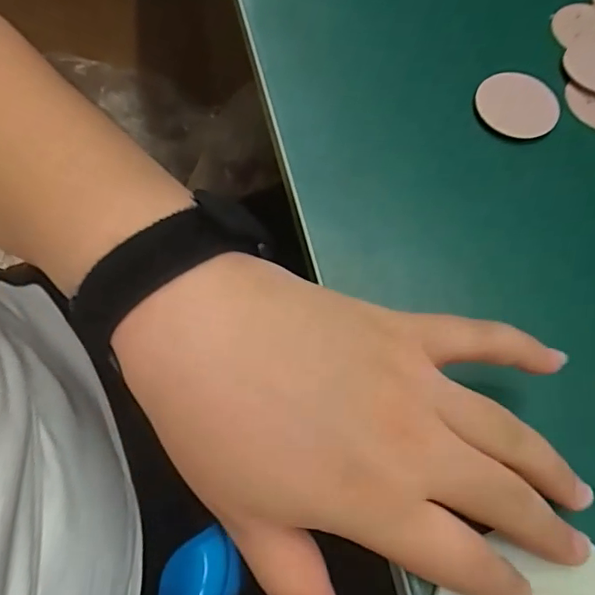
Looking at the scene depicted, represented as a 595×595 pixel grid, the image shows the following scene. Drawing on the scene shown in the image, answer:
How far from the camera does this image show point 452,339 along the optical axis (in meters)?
0.190

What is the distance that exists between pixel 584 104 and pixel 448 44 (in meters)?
0.610

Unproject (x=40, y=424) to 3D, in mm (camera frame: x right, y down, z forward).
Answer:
(-135, 66, 280)

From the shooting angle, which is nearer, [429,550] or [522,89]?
[429,550]

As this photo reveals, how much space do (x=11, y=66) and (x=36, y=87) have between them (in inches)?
0.70

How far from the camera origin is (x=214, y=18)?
80.3 centimetres

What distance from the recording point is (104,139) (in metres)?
0.220

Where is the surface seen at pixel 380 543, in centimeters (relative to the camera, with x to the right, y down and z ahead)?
(2.6, 7.6, 16.5)

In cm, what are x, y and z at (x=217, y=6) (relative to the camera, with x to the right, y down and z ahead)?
(-11.6, -42.4, 77.6)

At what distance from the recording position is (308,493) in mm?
164

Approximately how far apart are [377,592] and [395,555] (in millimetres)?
569

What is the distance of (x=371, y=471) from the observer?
16.1 cm

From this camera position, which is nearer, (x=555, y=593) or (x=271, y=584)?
(x=271, y=584)

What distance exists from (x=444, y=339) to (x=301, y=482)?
0.232ft

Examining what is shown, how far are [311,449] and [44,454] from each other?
7.05 inches

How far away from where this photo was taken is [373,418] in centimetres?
16.4

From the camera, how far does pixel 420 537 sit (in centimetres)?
16.3

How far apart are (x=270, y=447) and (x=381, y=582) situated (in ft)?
1.939

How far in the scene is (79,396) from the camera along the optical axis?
324mm

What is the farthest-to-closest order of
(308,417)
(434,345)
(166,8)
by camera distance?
(166,8)
(434,345)
(308,417)

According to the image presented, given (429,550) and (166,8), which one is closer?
(429,550)

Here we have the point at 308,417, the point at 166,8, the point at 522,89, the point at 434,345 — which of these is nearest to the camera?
the point at 308,417

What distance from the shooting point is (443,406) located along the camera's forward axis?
0.178 meters
